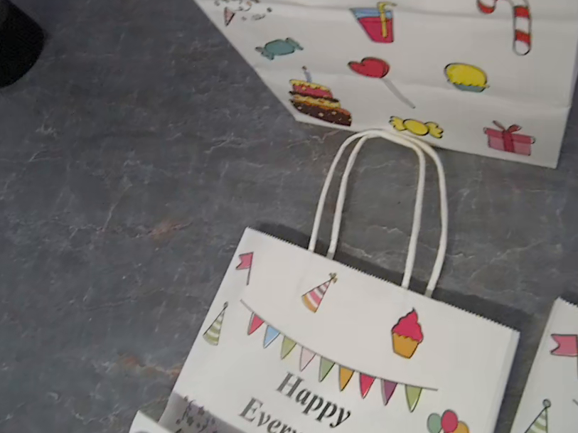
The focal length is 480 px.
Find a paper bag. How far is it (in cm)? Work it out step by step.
Location: (340, 387)
Edge pixels: (221, 283), (498, 410)
Size in pixels = sqrt((498 - 221)^2 + (410 - 283)^2) = 305 px
Actual size: about 20.8 cm
Depth = focal length * actual size / size in pixels = 480 * 20.8 / 305 = 32.7 cm
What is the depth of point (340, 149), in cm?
37.3
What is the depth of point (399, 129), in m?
0.354
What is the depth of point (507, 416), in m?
0.278
